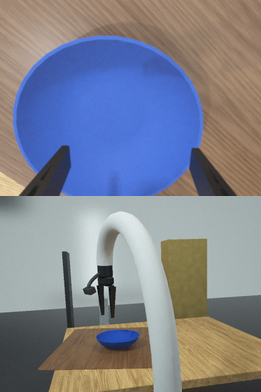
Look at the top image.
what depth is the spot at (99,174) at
0.255 m.
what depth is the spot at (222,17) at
0.215 m.
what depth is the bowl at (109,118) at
0.249 m.
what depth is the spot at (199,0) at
0.210 m.
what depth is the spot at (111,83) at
0.234 m.
